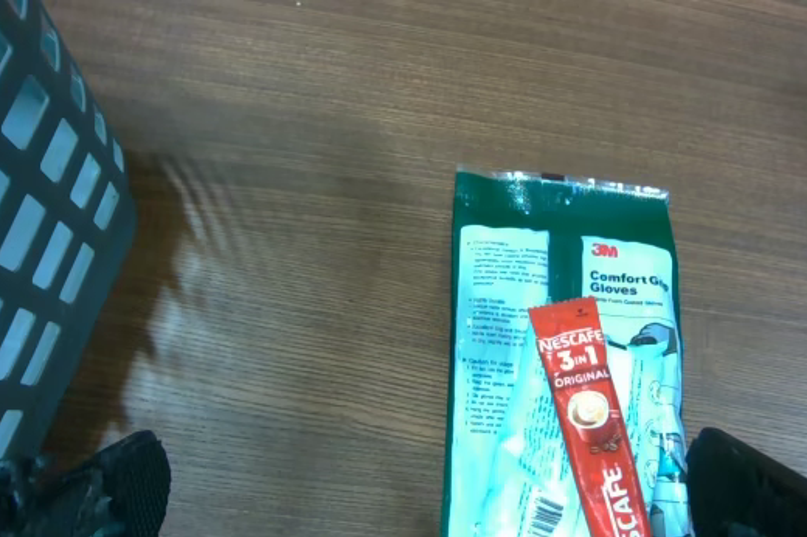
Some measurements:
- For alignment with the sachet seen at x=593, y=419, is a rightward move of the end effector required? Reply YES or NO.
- YES.
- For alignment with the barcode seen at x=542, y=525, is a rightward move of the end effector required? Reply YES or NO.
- YES.
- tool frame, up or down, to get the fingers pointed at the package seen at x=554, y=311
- Down.
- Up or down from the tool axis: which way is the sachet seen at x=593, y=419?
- Down.
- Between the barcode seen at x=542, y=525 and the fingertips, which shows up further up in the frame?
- The fingertips.
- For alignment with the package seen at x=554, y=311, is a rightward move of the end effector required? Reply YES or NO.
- YES.
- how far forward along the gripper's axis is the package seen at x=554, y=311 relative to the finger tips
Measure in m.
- 0.138 m.
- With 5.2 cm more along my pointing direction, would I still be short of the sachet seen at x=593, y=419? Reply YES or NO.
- YES.
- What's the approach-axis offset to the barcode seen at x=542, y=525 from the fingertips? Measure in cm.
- 8.0 cm.
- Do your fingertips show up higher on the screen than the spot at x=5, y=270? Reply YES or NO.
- NO.
